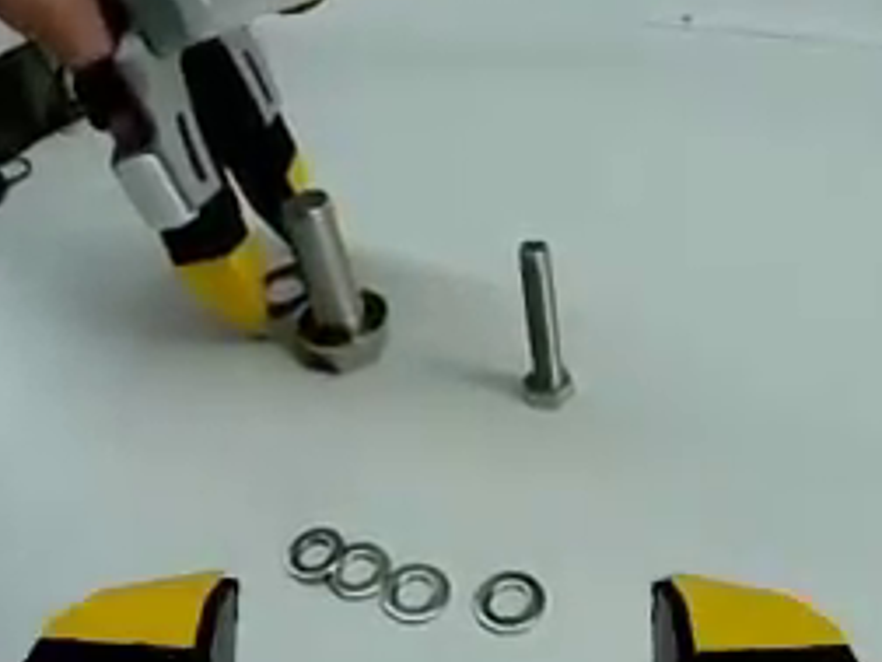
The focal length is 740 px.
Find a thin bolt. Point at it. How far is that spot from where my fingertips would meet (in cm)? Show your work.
Where the fingertips would meet: pixel (480, 562), depth ≈ 12.8 cm
Thin bolt: pixel (313, 229), depth ≈ 25.8 cm
Forward = object depth - fingertip depth = 25.8 - 12.8 = 13.0 cm
Right of the fingertips ≈ -4.8 cm
Down from the fingertips ≈ -6.6 cm
Total distance = √(forward² + right² + down²) = √(13.0² + (-4.8)² + (-6.6)²) = 15.3 cm
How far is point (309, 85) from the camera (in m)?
0.567
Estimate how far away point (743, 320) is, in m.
0.261
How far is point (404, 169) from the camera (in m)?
0.414
